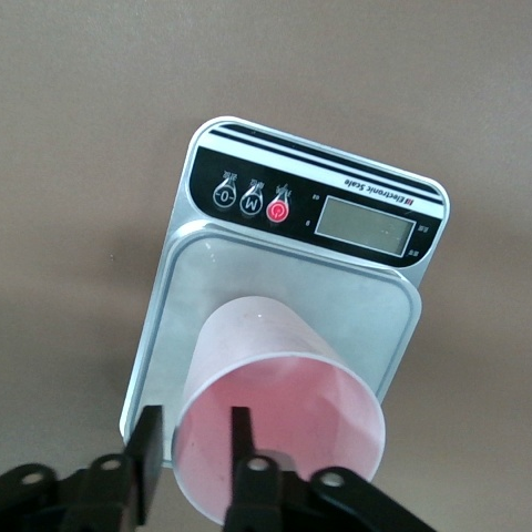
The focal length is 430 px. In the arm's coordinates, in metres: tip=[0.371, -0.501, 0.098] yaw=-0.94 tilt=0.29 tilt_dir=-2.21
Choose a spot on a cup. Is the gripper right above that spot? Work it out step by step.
Cup: pixel (275, 411)
Going straight down, the gripper lands at: (195, 425)
Error right in the image: about 0.041 m
Error up in the image: about -0.030 m, after correcting for the viewing angle (in raw pixels, the point is above the landing spot)
Image right, in the arm's axes = (cos(yaw), sin(yaw)) = (cos(-0.94), sin(-0.94)) = (0.590, -0.808)
Image up, in the arm's axes = (-sin(yaw), cos(yaw)) = (0.808, 0.590)
Move = error right * image right + error up * image up = 0.041 * (0.590, -0.808) + (-0.030) * (0.808, 0.590) = (0.000, -0.051) m
Goal = tip + move = (0.371, -0.501) + (0.000, -0.051) = (0.371, -0.552) m
Distance to move = sqrt(0.000^2 + (-0.051)^2) = 0.051 m
Lined up (within 0.02 m)? 0.051 >= 0.02, so no
